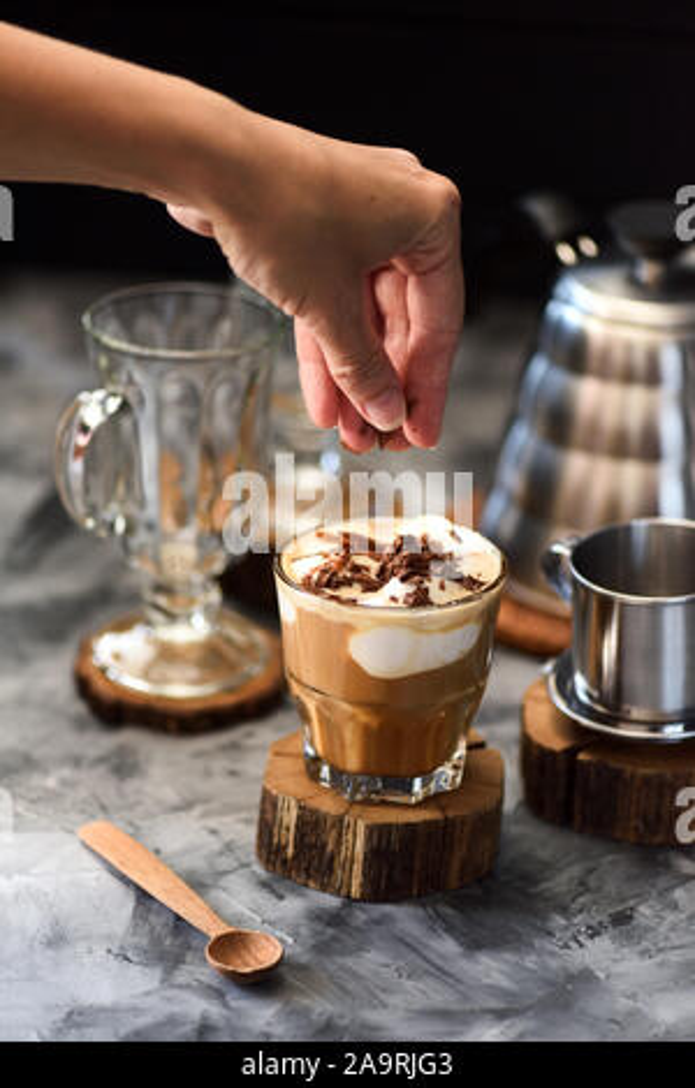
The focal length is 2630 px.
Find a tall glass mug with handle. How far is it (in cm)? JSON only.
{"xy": [172, 473], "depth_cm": 104.2}
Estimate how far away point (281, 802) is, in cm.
92.3
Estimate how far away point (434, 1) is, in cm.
138.0
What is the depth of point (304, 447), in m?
1.134
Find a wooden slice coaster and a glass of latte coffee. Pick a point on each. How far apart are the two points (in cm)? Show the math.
Wooden slice coaster: pixel (378, 832), depth ≈ 90.7 cm
Glass of latte coffee: pixel (388, 651), depth ≈ 90.1 cm
Offset in the image plane ≈ 6.3 cm
Depth offset = 90.7 - 90.1 = 0.6 cm
Distance = √(offset in the image plane² + depth offset²) = √(6.3² + 0.6²) = 6.3 cm
